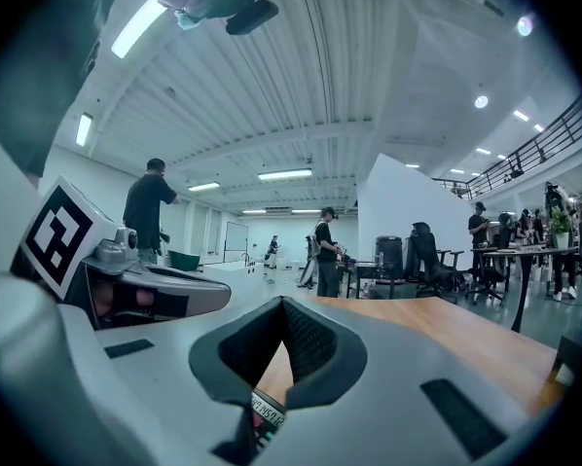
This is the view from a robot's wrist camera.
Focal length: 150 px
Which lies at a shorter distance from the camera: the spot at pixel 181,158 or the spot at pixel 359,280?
That would be the spot at pixel 359,280.

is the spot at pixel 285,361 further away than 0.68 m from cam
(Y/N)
N

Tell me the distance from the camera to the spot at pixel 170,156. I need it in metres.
Approximately 2.51 m.

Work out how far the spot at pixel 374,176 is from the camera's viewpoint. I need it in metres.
It's 3.28 m away.

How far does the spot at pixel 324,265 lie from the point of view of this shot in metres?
Its depth is about 2.17 m.

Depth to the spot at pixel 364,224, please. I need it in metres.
Maybe 3.09 m.

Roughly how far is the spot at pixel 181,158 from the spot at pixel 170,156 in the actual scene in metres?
Somewhere around 0.26 m.

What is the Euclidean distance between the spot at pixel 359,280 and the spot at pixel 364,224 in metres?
The distance is about 1.81 m.

